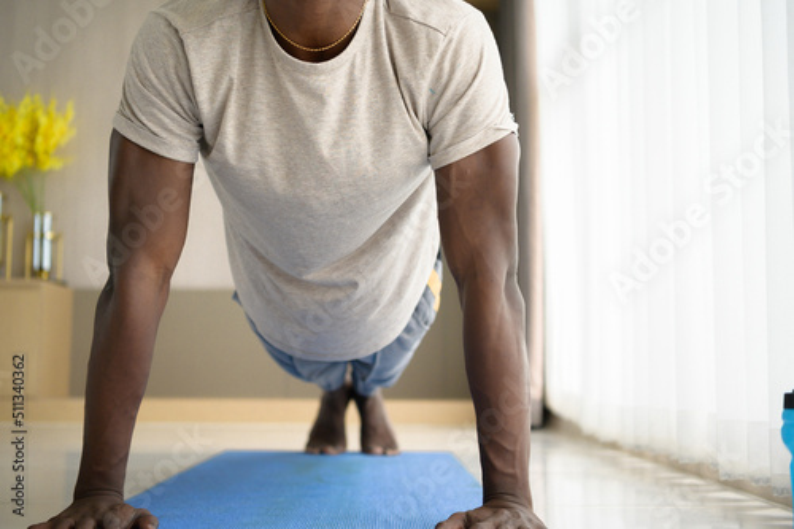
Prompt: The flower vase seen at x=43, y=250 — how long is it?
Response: 24 cm

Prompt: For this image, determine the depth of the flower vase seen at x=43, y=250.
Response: 412 cm

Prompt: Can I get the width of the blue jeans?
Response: 33 cm

